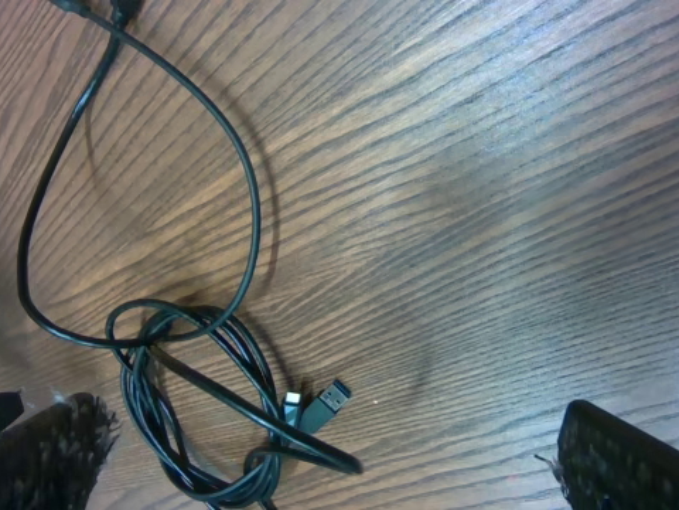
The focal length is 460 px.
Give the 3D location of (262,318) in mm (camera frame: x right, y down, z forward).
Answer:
(-43, 35, 255)

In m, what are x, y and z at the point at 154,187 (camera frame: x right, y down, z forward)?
(-0.105, -0.038, 0.261)

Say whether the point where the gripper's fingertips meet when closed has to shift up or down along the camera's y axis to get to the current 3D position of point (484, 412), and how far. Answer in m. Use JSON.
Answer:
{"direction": "down", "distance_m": 0.039}

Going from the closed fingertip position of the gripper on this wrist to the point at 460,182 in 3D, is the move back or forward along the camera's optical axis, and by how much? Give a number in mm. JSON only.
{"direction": "forward", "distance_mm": 91}

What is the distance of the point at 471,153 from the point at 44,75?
10.13 inches

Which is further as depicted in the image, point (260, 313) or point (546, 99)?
point (260, 313)

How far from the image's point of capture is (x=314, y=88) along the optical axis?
0.659ft

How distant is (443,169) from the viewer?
187 mm

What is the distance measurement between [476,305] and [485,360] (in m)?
0.027

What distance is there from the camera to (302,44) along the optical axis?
0.648ft

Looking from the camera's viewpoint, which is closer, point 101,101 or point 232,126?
point 232,126

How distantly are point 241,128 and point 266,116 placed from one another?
0.054 ft

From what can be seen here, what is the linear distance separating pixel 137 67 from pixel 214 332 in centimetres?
14.8

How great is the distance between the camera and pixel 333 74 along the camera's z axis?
0.195 meters

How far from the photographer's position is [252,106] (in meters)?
0.217

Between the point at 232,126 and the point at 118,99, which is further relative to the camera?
the point at 118,99

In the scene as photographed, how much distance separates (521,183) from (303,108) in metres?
0.099

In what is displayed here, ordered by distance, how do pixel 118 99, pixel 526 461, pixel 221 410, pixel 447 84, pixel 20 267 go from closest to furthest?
pixel 447 84, pixel 526 461, pixel 118 99, pixel 221 410, pixel 20 267

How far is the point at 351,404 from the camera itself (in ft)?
0.810

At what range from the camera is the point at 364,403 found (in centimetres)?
24.3

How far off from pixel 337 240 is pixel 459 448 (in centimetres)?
11.9

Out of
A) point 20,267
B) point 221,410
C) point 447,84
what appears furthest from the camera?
point 20,267

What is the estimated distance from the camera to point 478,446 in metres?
0.220

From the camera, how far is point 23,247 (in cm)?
32.2

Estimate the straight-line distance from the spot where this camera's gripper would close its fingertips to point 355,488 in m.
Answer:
0.197

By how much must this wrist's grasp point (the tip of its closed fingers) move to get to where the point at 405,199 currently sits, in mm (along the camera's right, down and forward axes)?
(29, -59, 104)

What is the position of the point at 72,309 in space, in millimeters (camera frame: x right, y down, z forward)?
(-195, 40, 334)
